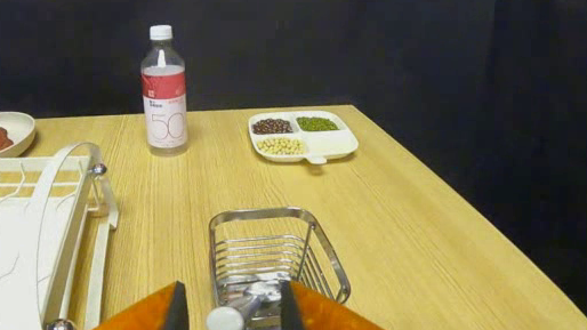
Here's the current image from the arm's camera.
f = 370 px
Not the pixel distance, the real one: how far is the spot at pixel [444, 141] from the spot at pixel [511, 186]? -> 22.3 centimetres
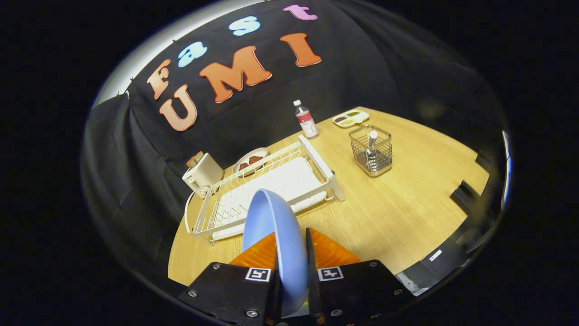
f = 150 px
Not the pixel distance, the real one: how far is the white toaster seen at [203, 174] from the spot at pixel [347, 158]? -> 55.7 centimetres
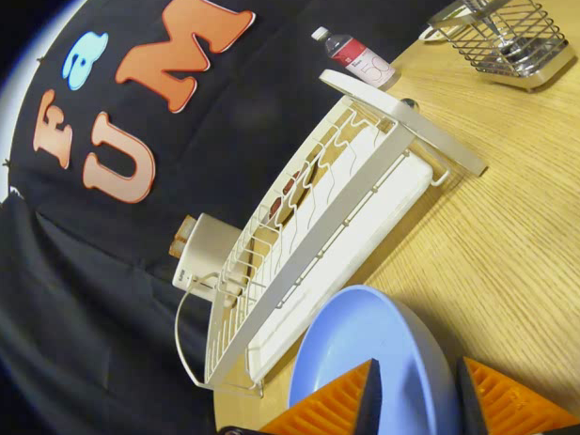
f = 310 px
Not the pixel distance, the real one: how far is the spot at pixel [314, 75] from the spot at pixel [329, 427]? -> 78.7 centimetres
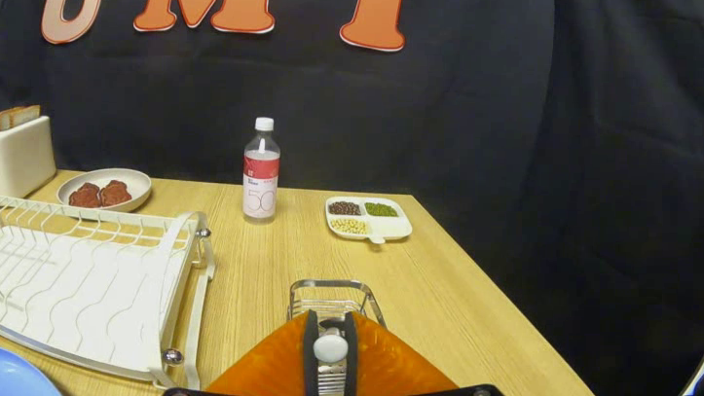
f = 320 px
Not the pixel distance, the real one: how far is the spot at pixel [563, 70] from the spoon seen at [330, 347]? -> 92.6 centimetres
